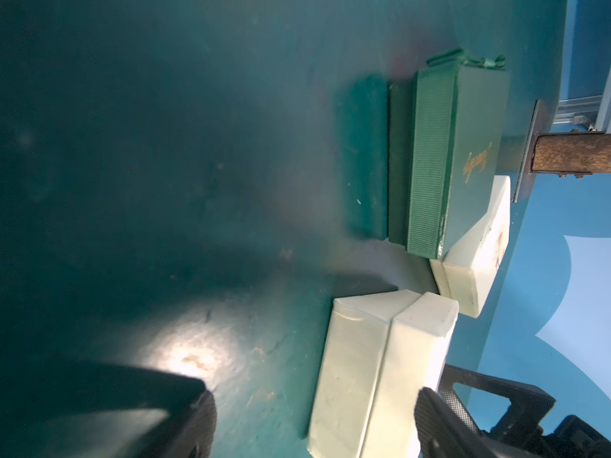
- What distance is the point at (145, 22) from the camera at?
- It's roughly 63 mm from the lens.
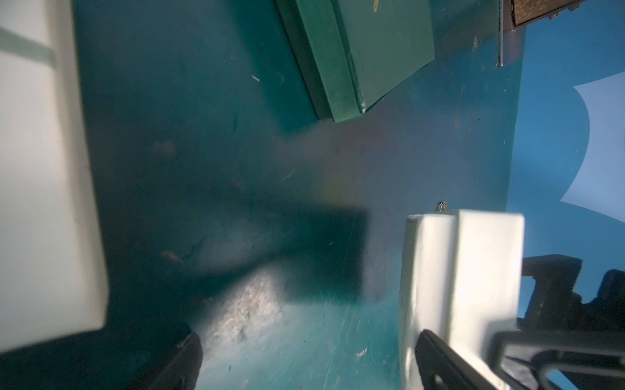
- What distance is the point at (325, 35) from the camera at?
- It's roughly 91 mm from the lens.
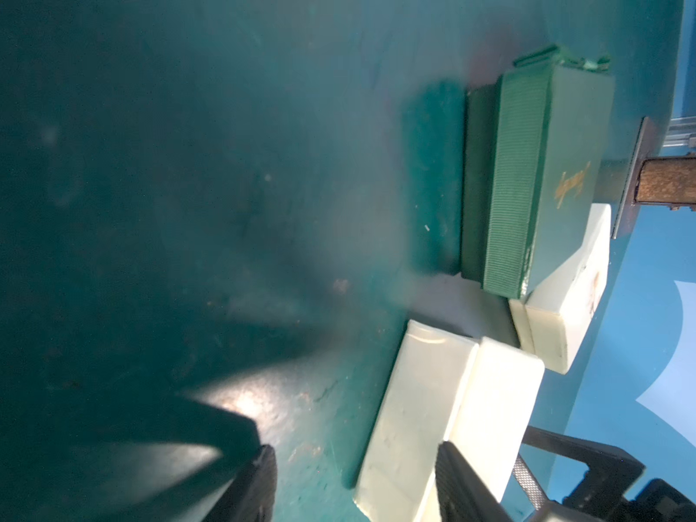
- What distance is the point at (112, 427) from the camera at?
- It's roughly 66 mm from the lens.
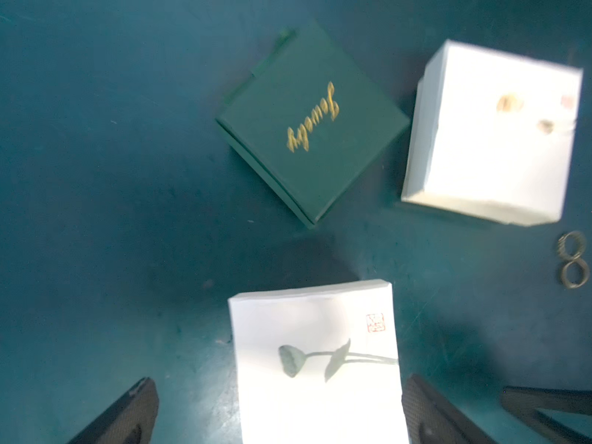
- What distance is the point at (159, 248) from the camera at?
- It's roughly 168 mm from the lens.
